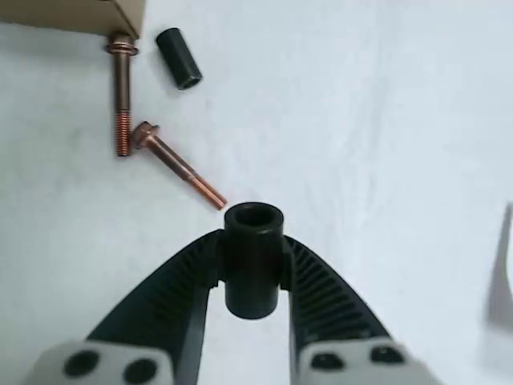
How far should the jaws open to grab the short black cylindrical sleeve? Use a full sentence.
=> Side to side, the width of the short black cylindrical sleeve is about 1.8 cm.
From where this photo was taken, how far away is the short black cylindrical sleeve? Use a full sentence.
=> From the lens, the short black cylindrical sleeve is about 22.3 cm away.
